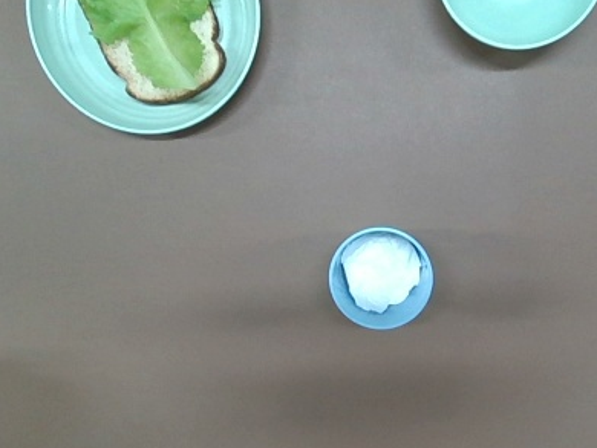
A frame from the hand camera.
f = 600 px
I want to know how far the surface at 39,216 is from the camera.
59.1 cm.

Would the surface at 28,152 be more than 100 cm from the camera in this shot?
No.

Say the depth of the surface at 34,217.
59.2 cm.

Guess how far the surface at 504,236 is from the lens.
53.0 cm.

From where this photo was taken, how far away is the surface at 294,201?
55.5 cm.

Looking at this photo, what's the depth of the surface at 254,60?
54.8 cm.

